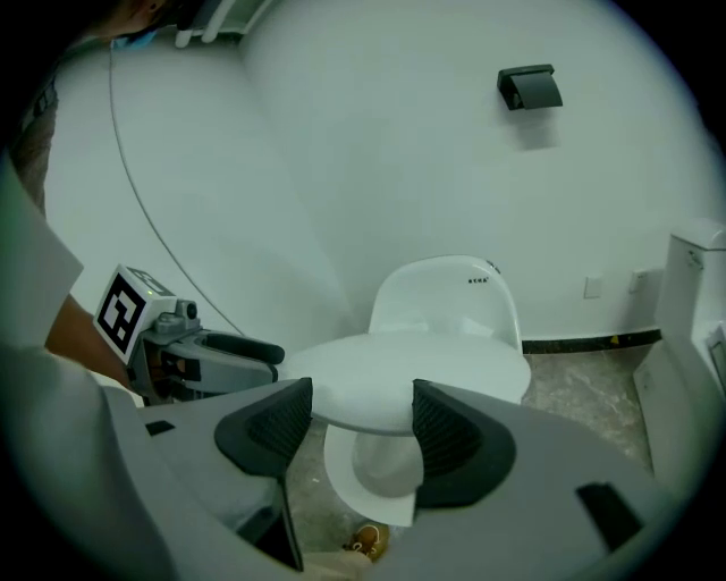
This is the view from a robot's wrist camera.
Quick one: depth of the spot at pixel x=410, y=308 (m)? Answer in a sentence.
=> The camera is separated from the spot at pixel x=410, y=308 by 0.503 meters.
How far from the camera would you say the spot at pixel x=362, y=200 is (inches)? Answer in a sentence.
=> The spot at pixel x=362, y=200 has a depth from the camera of 28.3 inches.
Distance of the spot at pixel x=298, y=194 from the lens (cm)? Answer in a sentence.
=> The camera sees the spot at pixel x=298, y=194 at a depth of 88.3 centimeters.
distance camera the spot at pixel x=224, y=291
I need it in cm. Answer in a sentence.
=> Seen from the camera, the spot at pixel x=224, y=291 lies at a depth of 60.7 centimeters.
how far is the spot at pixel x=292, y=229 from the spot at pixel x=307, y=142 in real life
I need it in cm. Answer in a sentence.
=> The estimated distance from the spot at pixel x=292, y=229 to the spot at pixel x=307, y=142 is 46.5 centimeters.
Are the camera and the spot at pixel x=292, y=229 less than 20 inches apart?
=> no
